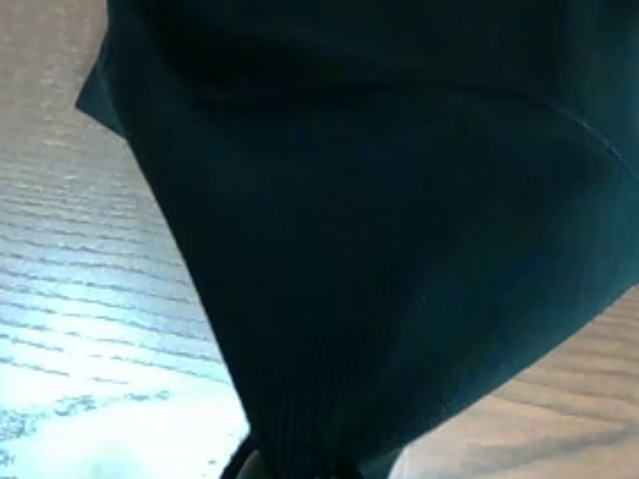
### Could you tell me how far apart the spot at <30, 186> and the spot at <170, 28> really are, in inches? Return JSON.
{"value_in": 3.2}

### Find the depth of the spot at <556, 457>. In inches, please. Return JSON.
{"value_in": 13.5}

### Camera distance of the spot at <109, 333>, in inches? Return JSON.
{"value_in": 11.6}

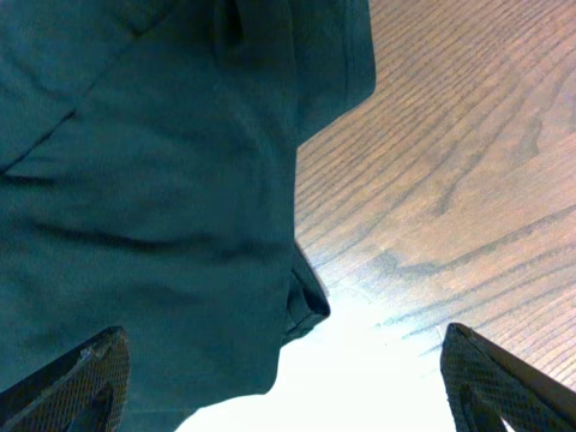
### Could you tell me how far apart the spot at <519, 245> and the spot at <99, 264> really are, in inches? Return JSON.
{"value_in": 11.4}

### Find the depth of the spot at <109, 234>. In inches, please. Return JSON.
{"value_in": 10.2}

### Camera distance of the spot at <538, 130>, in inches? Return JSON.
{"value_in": 10.5}

